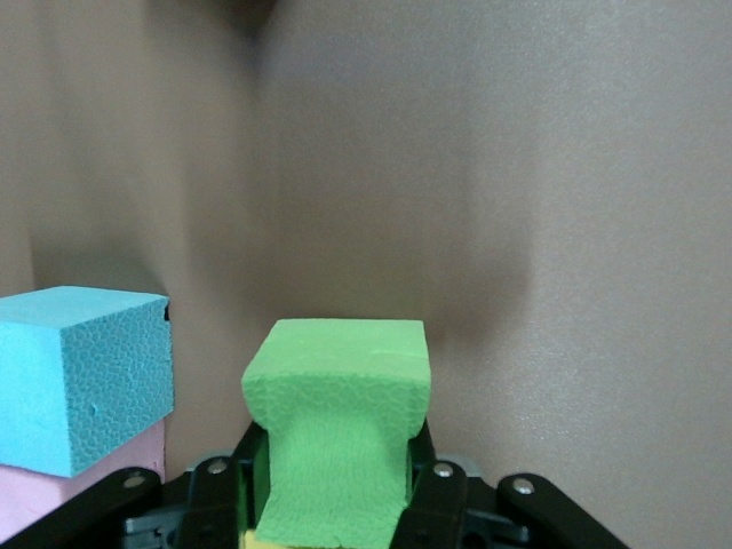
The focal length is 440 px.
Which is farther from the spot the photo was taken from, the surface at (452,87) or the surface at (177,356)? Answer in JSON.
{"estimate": "surface at (177,356)"}
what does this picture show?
it shows a black gripper with a green foam block between its fingers, next to a blue block stacked on a pink one.
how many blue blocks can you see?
just one
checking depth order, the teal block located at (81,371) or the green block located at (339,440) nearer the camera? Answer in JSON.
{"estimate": "green block"}
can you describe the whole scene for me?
a black gripper at the bottom of the view is holding a green foam block between its fingers. off to the left, a blue foam block sits on top of a pink one. the background is a plain greyish-beige surface with soft shadows on it.
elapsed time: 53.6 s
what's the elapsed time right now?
53.6 s
